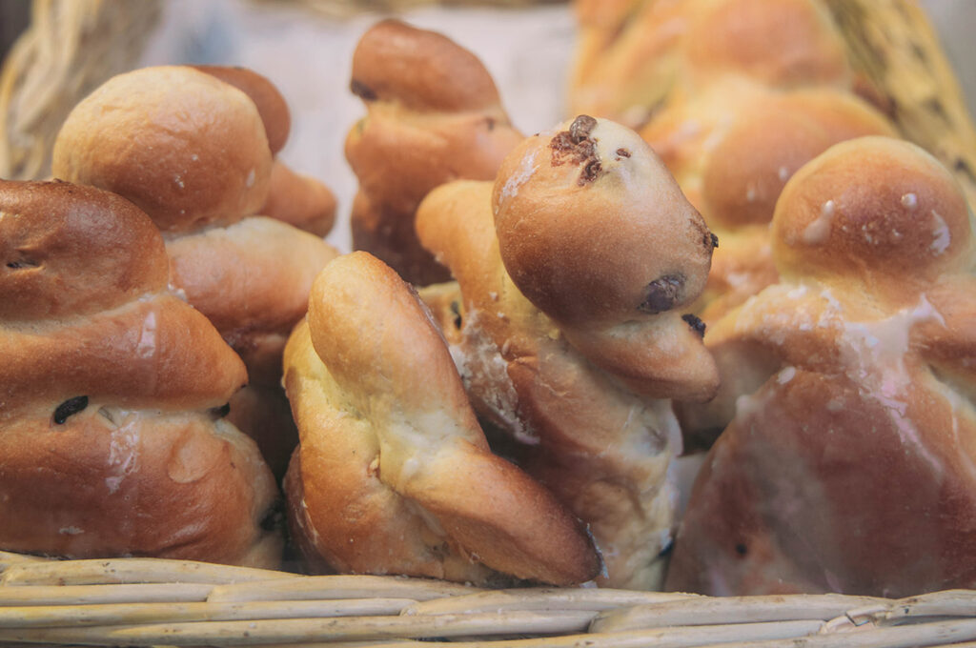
The z-distance from the camera to the braided bread loaf @ (580, 322) is 12.4in.
To fit around the braided bread loaf @ (580, 322), the fingers should spread 2.8in.
